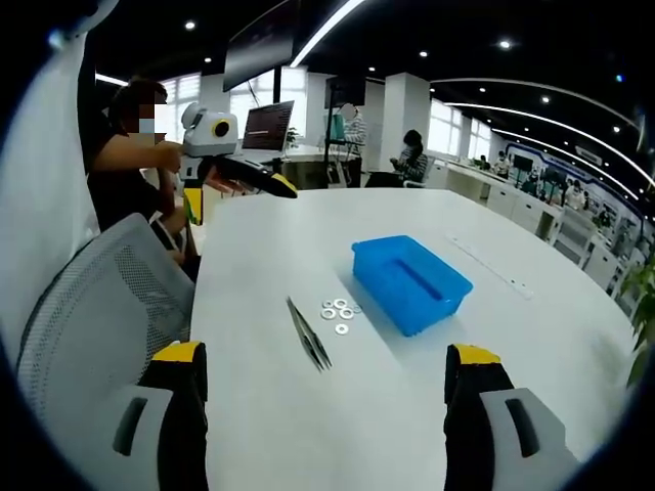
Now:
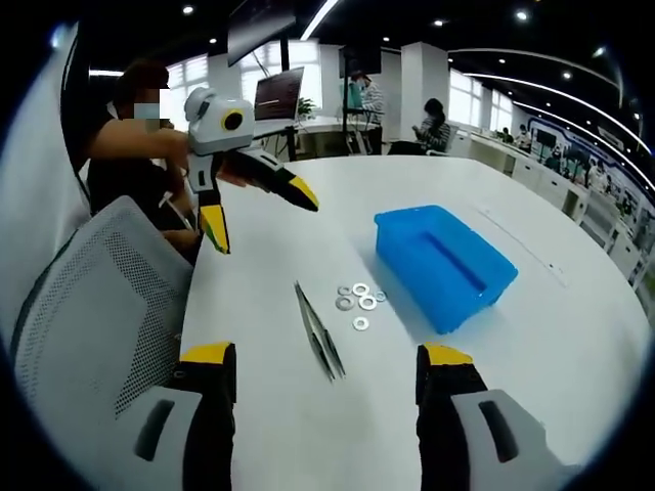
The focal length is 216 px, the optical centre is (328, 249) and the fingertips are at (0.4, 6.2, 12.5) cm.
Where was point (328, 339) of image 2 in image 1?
[316, 340]
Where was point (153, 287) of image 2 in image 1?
[159, 299]
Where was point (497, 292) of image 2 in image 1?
[455, 303]
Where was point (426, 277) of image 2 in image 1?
[393, 292]
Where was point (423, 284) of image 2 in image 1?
[391, 298]
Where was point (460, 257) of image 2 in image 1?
[424, 277]
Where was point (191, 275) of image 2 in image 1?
[194, 292]
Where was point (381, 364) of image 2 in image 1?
[359, 359]
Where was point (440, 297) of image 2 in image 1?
[404, 306]
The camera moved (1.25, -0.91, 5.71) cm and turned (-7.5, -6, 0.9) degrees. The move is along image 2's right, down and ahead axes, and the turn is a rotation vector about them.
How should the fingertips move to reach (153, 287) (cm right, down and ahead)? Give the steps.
In image 1: (159, 299)
Lens distortion: too large to triangulate
Depth by eye ~ 20.0 cm
Right of the camera ~ -21.8 cm
Down from the camera ~ 4.8 cm
Offset = (right, down, depth) - fingertips = (-21.8, 4.8, 20.0) - (0.4, 6.2, 12.5) = (-22.2, -1.4, 7.5) cm
Between the fingers? no
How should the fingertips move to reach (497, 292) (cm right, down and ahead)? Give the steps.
In image 1: (455, 303)
Lens distortion: too large to triangulate
Depth by eye ~ 16.3 cm
Right of the camera ~ 16.8 cm
Down from the camera ~ 4.2 cm
Offset = (right, down, depth) - fingertips = (16.8, 4.2, 16.3) - (0.4, 6.2, 12.5) = (16.4, -2.0, 3.8) cm
Between the fingers? no
